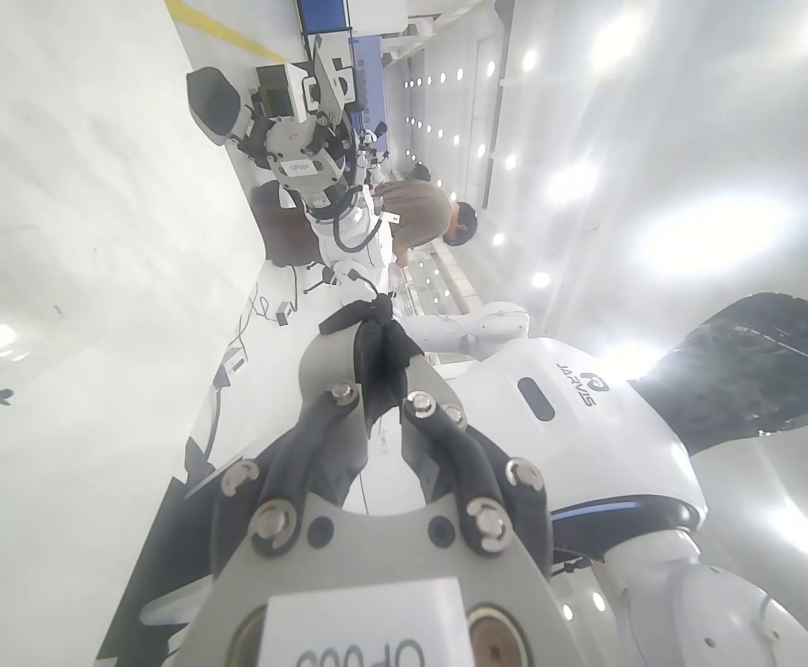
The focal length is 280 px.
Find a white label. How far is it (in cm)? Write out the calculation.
Position in the image: (413, 624)
Edges: (265, 622), (466, 622)
Apparent span = 466 - 265 = 201 px
Actual span: about 3.2 cm
Distance from the camera = focal length * actual span / apparent span = 280 * 3.2 / 201 = 4.5 cm
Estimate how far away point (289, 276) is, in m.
2.832
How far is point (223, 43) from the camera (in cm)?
210.8
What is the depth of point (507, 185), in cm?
544.5
